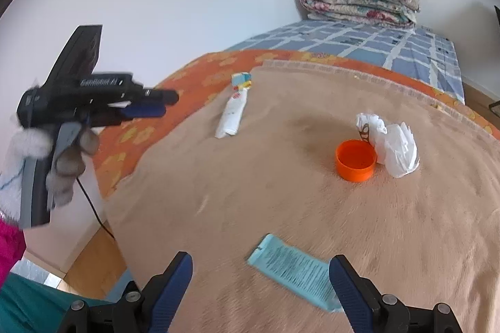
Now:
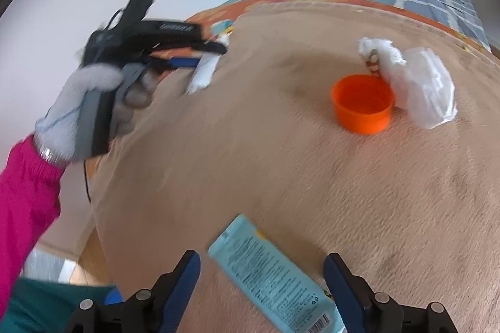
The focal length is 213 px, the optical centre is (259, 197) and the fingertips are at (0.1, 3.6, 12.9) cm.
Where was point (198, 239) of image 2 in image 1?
[238, 252]
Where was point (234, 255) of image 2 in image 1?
[270, 260]
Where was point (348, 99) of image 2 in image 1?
[345, 157]
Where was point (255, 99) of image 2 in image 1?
[276, 151]
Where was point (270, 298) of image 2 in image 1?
[304, 281]
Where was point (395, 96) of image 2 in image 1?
[377, 156]
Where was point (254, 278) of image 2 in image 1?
[289, 271]
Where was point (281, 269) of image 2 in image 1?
[308, 262]
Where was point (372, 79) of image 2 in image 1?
[363, 143]
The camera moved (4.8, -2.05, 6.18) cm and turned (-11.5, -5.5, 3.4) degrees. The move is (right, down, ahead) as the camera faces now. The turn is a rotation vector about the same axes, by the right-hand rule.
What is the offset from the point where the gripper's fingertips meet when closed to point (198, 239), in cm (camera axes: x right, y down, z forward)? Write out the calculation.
Same point in image 1: (238, 252)
Lens distortion: small
With the camera's turn undone = (238, 252) rotated by (11.5, 5.5, -3.4) degrees = (261, 208)
Disparity in x = 261 - 198 = 63 px
Pixels from centre = 261 - 259 = 2 px
Depth = (focal length * move right - pixels from centre * move ahead) / disparity = (213 * 4.8 - 2 * 6.18) / 63 = (1022.4 - 12.36) / 63 = 1010.04 / 63 = 16.0 cm
Right of the camera ≈ -4.8 cm
Down from the camera ≈ 3.3 cm
From the fingertips = (right, down, depth) - fingertips = (-4.8, 3.3, 16.0) - (0.1, 3.6, 12.9) = (-4.9, -0.3, 3.1) cm
Between the fingers? no
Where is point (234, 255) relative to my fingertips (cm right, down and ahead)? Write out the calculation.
Same point in image 1: (270, 260)
Lens distortion: small
With the camera's turn undone = (270, 260) rotated by (11.5, 5.5, -3.4) degrees = (292, 215)
Disparity in x = 292 - 234 = 58 px
Pixels from centre = 292 - 259 = 33 px
Depth = (focal length * move right - pixels from centre * move ahead) / disparity = (213 * 4.8 - 33 * 6.18) / 58 = (1022.4 - 203.94) / 58 = 818.46 / 58 = 14.1 cm
Right of the camera ≈ -1.7 cm
Down from the camera ≈ 4.0 cm
From the fingertips = (right, down, depth) - fingertips = (-1.7, 4.0, 14.1) - (0.1, 3.6, 12.9) = (-1.8, 0.4, 1.2) cm
Between the fingers? maybe
